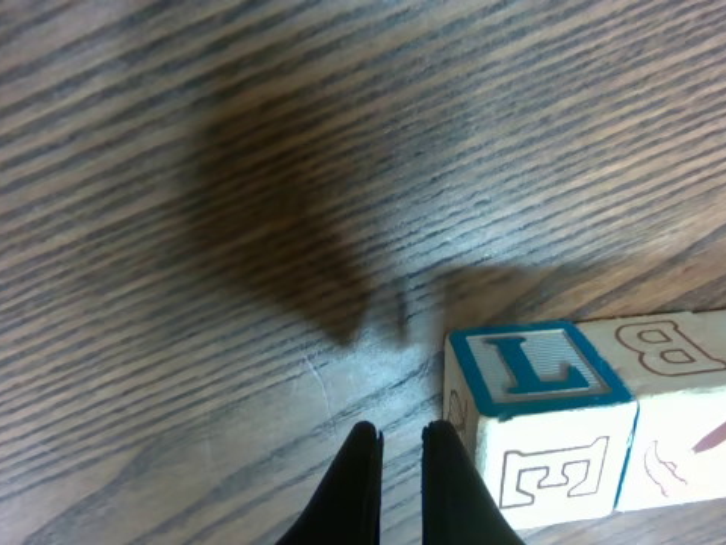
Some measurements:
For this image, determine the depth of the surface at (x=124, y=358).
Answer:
10.8cm
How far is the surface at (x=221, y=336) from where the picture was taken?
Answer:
10.7cm
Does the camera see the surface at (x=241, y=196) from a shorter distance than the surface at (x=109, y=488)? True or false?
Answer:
true
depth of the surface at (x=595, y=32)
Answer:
8.6cm
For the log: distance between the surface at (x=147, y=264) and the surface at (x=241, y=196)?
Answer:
2.4cm
